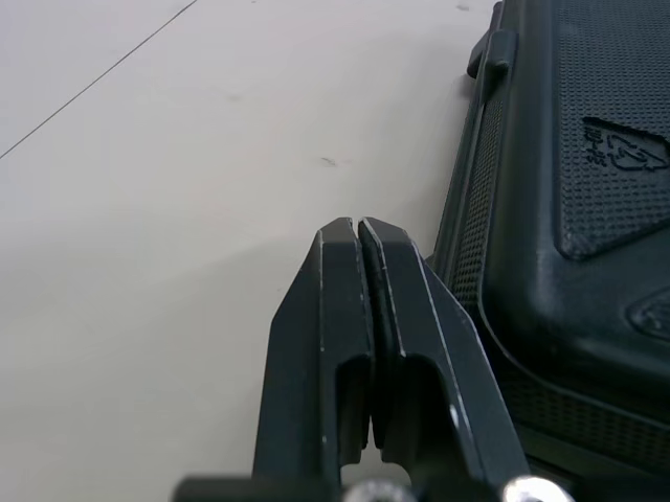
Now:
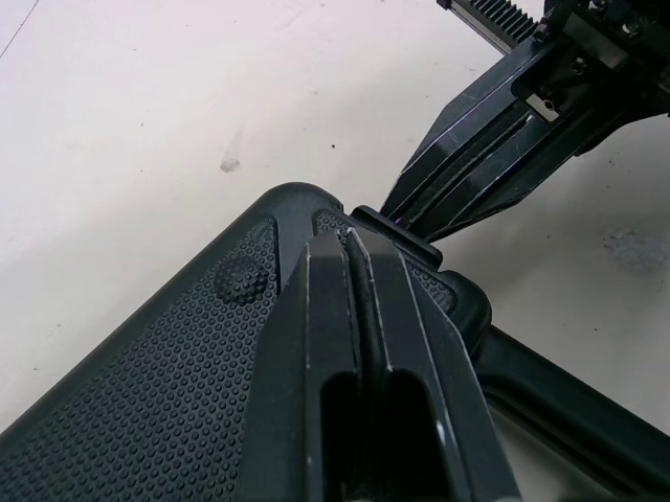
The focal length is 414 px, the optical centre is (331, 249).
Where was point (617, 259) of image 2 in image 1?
out of view
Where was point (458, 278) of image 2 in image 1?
on the gripper
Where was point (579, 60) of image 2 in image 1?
out of view
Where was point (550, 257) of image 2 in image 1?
out of view
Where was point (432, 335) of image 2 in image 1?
on the gripper
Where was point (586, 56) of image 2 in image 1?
out of view
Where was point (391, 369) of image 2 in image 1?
on the gripper
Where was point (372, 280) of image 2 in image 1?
on the gripper
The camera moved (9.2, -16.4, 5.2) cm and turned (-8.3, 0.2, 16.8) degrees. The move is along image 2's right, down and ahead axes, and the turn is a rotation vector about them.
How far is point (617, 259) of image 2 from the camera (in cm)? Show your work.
Same point in image 1: out of view, so can't triangulate
Estimated depth ≈ 15.6 cm
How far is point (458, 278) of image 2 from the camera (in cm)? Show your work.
Same point in image 1: it moves with the camera, so can't triangulate
Estimated depth ≈ 10.0 cm
